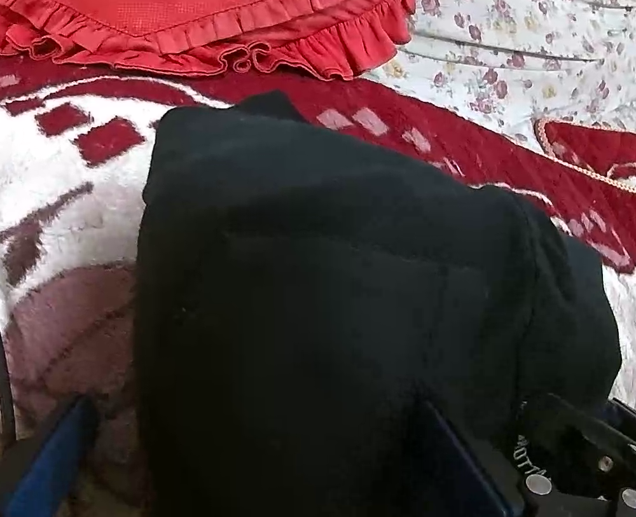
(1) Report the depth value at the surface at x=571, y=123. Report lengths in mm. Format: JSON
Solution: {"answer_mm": 487}
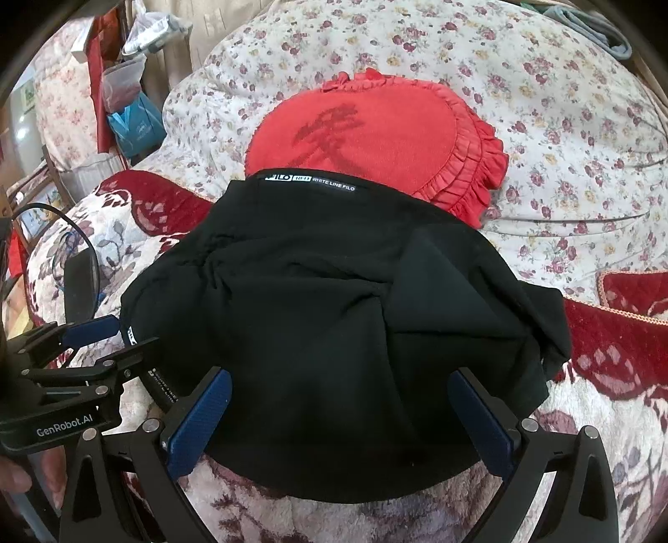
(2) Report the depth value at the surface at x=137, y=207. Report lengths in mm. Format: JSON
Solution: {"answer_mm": 400}
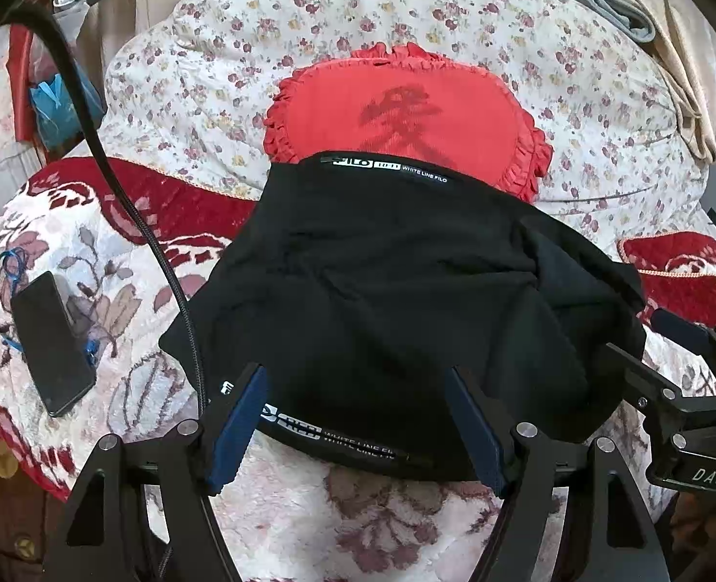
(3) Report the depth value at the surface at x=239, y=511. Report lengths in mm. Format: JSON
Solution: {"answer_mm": 152}
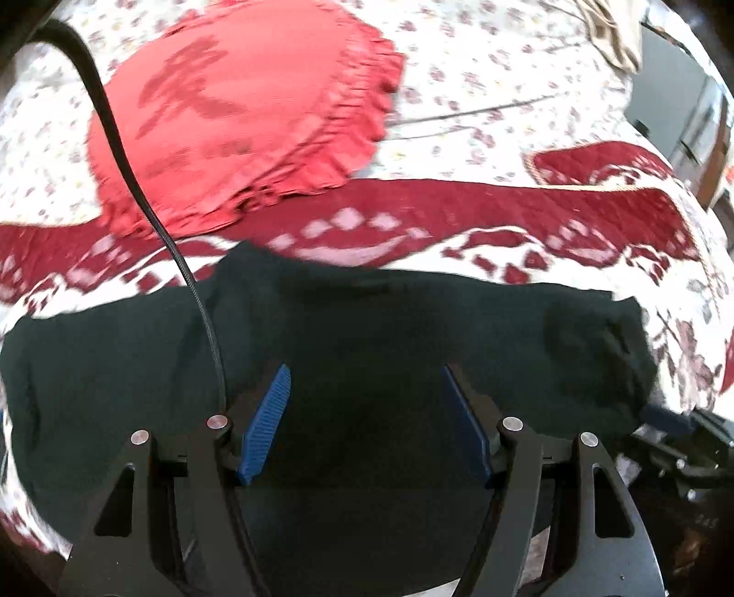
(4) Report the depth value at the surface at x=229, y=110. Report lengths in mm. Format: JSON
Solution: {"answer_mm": 199}
